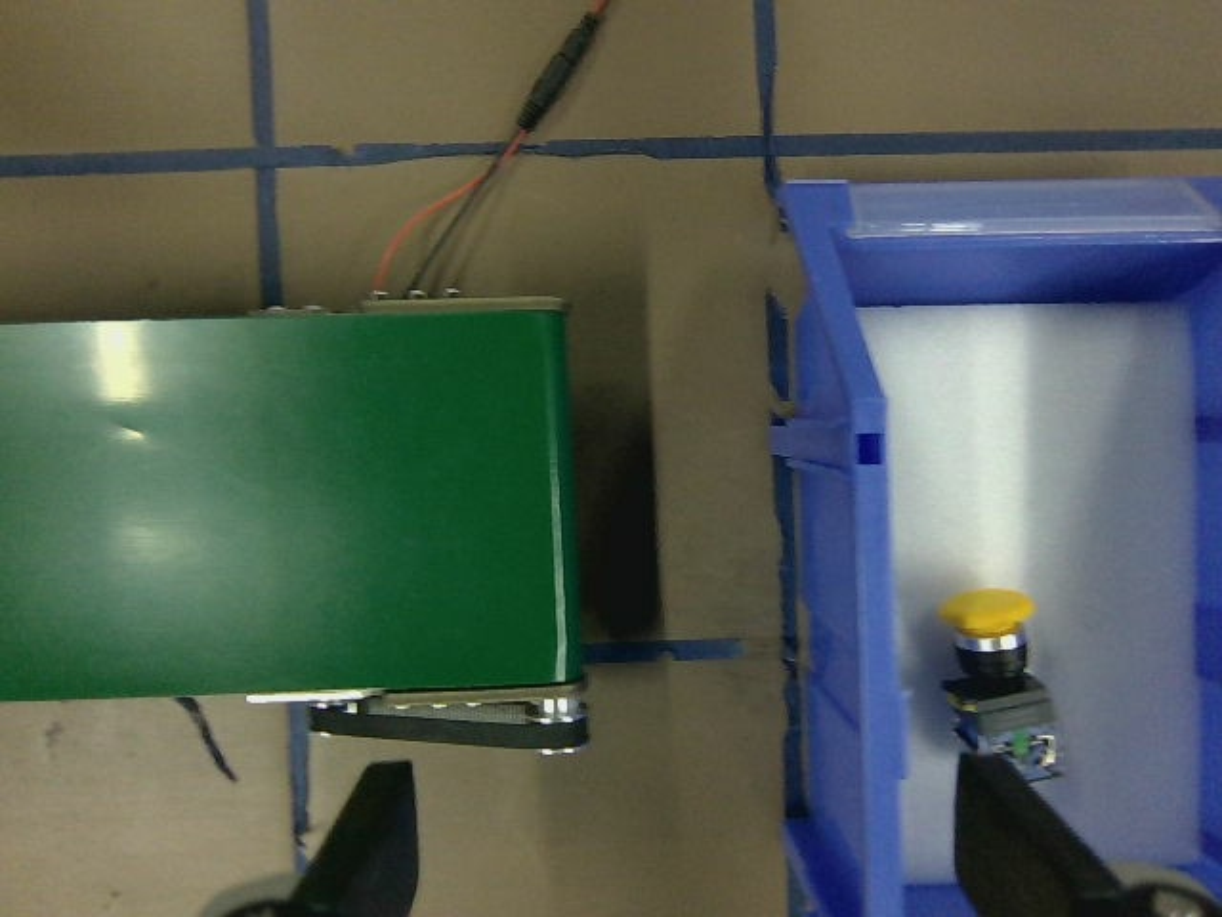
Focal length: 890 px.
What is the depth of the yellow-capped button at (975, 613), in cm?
37.3
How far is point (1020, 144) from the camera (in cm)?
41.6
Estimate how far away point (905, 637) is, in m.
0.42
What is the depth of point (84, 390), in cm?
34.3
